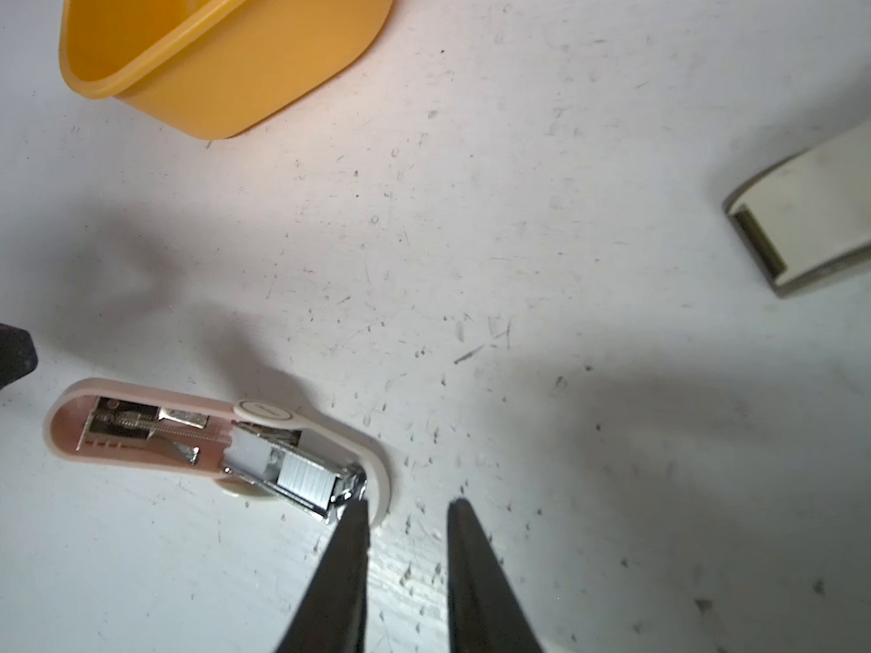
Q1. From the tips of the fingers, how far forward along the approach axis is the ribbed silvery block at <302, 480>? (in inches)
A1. 1.7 in in the pointing direction.

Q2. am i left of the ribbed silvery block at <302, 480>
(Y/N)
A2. N.

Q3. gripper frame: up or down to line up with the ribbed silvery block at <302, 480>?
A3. It's down.

